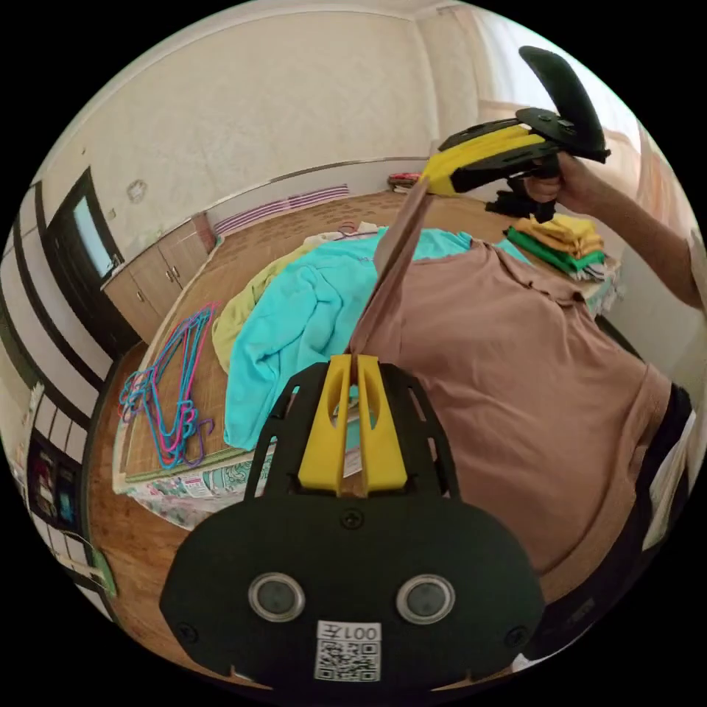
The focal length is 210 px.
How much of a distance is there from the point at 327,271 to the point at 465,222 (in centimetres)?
80.1

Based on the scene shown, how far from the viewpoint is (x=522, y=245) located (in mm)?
585

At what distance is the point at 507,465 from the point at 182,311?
104.5cm

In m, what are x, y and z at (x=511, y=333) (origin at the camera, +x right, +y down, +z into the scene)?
(0.243, -0.040, 0.279)

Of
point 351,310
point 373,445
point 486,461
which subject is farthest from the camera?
point 351,310

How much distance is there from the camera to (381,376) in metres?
0.103

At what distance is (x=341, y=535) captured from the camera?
0.139ft

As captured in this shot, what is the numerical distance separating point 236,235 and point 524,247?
2061 millimetres

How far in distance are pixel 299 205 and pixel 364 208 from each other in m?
0.806

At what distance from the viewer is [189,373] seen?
1.153 ft

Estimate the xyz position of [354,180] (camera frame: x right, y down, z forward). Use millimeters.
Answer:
(-50, -1717, 1555)

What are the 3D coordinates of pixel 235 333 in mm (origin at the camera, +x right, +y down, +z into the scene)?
(-276, -55, 410)

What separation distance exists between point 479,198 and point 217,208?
7.457 feet

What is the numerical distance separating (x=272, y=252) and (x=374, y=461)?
1.024 meters

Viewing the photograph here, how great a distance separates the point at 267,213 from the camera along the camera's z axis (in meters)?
1.530

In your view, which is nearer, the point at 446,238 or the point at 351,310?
the point at 351,310

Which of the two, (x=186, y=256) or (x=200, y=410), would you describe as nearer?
(x=200, y=410)

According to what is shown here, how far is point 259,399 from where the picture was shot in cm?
26.3

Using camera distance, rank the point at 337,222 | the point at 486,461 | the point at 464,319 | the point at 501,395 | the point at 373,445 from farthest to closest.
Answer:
1. the point at 337,222
2. the point at 464,319
3. the point at 501,395
4. the point at 486,461
5. the point at 373,445

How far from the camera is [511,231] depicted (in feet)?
2.015

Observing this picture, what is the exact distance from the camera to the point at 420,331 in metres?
0.289

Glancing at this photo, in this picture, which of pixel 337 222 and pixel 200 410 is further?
pixel 337 222

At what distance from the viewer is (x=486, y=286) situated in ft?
1.163
